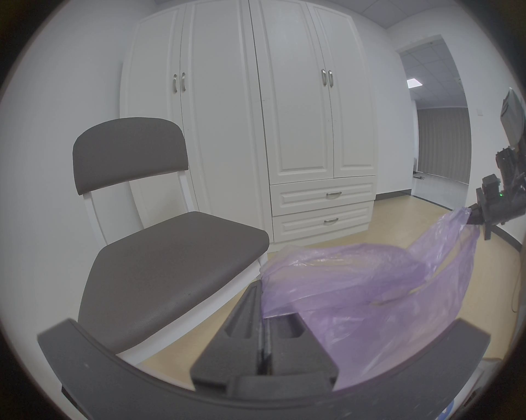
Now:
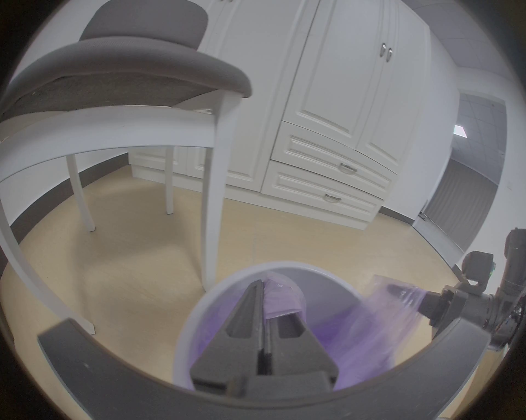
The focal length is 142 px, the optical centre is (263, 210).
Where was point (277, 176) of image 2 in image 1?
[282, 225]
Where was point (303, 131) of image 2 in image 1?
[289, 185]
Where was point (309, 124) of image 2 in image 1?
[291, 178]
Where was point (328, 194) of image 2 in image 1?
[326, 220]
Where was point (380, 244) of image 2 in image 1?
[385, 235]
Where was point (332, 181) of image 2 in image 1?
[325, 209]
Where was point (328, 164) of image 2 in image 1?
[317, 199]
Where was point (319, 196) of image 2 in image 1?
[320, 224]
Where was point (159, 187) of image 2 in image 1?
hidden
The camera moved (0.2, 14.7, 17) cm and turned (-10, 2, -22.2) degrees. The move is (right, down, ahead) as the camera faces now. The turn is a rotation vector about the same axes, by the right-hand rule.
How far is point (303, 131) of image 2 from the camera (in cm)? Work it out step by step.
Same point in image 1: (289, 185)
Lens distortion: too large to triangulate
Estimated depth ~ 56.6 cm
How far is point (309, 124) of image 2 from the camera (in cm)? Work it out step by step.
Same point in image 1: (291, 178)
Lens distortion: too large to triangulate
Estimated depth ~ 55.2 cm
